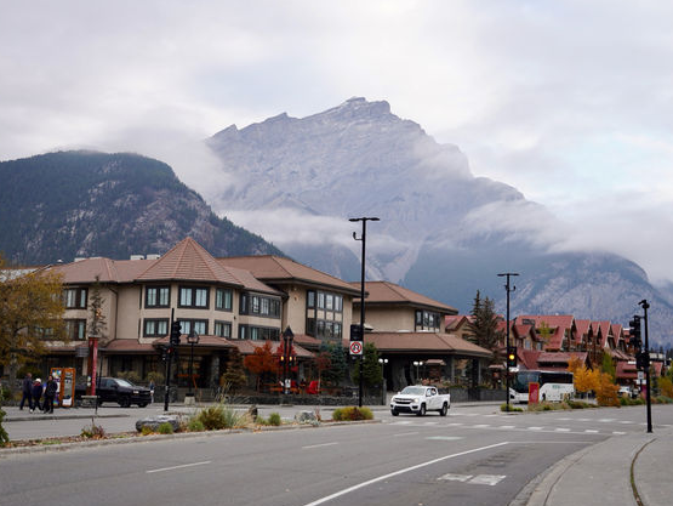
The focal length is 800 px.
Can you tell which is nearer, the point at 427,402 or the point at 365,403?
the point at 427,402

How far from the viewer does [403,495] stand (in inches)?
517

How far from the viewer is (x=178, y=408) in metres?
48.1

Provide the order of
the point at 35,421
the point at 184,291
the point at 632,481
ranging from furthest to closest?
the point at 184,291 → the point at 35,421 → the point at 632,481

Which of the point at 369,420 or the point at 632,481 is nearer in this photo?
the point at 632,481

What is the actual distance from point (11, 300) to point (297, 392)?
21.9 meters

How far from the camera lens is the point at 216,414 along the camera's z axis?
1008 inches

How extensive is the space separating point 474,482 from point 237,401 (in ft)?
133

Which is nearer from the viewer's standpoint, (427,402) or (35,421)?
(35,421)

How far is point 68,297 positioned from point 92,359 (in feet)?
99.5

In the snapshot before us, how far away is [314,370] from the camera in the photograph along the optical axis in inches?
2945

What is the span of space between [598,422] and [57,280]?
3942 cm

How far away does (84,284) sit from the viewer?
2764 inches

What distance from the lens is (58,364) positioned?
71.3 meters

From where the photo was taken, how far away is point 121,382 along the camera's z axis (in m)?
47.3

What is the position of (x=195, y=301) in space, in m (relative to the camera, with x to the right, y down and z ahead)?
(-11.96, 4.13, 67.93)

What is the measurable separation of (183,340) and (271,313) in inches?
512

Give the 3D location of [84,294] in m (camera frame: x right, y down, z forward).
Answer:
(-22.41, 3.67, 70.91)

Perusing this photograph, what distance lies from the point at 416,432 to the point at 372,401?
29436mm

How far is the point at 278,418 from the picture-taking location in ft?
95.2

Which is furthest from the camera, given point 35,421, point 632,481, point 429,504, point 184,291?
point 184,291

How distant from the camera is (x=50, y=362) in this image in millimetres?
71302

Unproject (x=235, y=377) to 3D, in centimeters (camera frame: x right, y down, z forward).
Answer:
(-778, 965, 6186)
